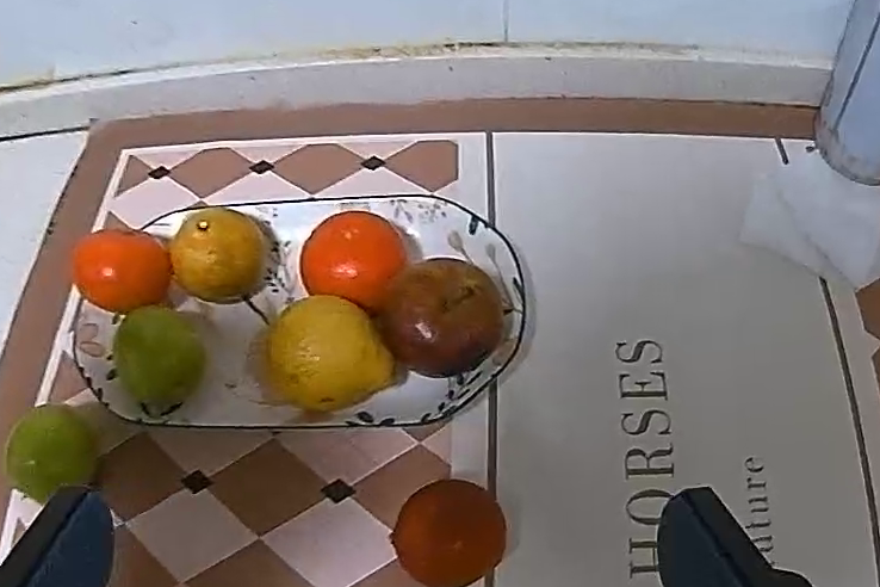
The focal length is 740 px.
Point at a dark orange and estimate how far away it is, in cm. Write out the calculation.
Position in the image: (450, 533)
Edges: (400, 559), (500, 508)
Apparent size = √((500 - 400)² + (559 - 508)²) = 112 px
Actual size ≈ 5.3 cm
Distance = focal length × actual size / apparent size = 740 × 5.3 / 112 = 35.0 cm
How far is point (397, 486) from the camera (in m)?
0.40
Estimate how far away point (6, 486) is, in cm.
41.7
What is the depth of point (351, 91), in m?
0.56
